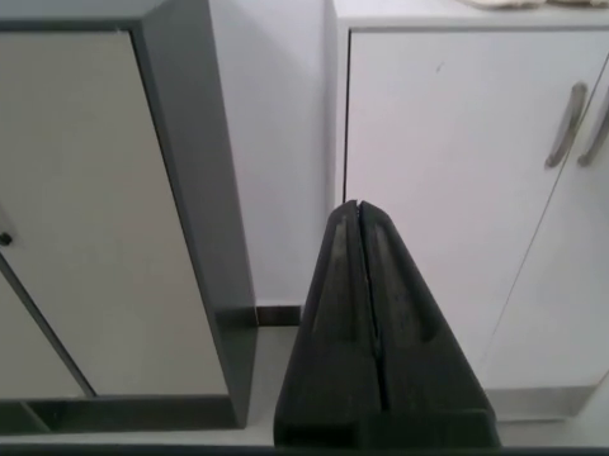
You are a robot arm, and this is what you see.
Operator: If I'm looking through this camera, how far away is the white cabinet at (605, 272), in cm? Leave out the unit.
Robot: 56.0
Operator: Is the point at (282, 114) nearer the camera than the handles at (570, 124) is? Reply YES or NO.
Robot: NO
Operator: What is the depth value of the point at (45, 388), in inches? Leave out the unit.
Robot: 29.5
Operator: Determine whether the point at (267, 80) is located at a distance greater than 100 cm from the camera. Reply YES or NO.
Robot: NO
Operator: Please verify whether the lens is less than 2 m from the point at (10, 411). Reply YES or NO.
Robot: YES
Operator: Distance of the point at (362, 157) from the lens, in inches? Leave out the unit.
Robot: 17.5
